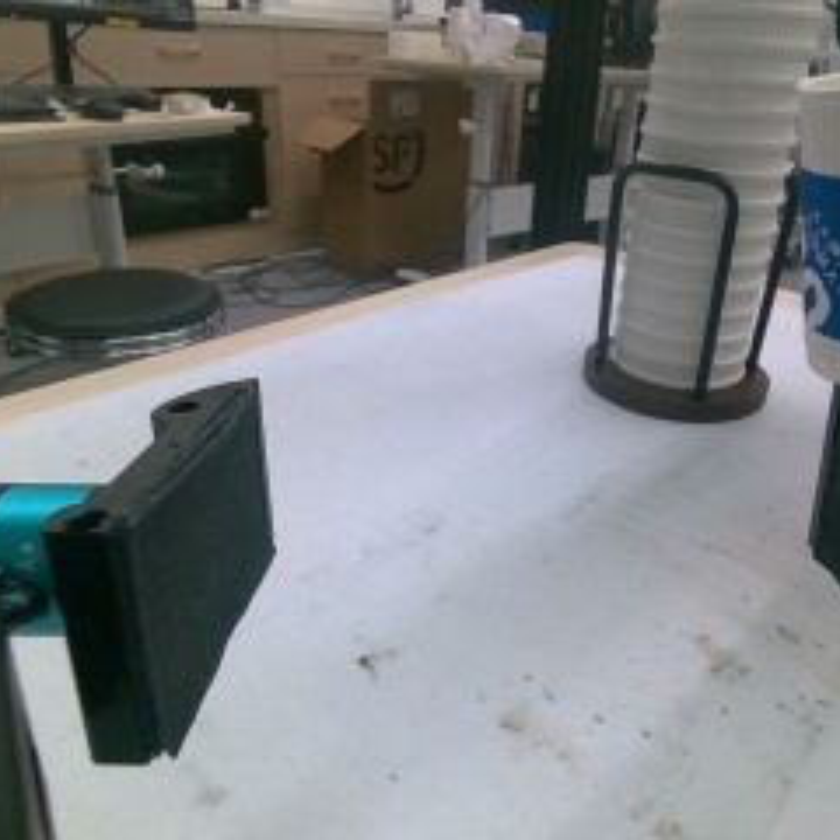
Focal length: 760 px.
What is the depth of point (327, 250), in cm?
290.8
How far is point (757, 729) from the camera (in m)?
0.227
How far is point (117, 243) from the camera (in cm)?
192.2
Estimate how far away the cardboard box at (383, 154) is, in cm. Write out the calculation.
Actual size ≈ 62.6 cm
Edges: (383, 82), (383, 267)
Apparent size = 267 - 82 = 185 px
Distance from the camera = focal length × actual size / apparent size = 760 × 62.6 / 185 = 257.2 cm
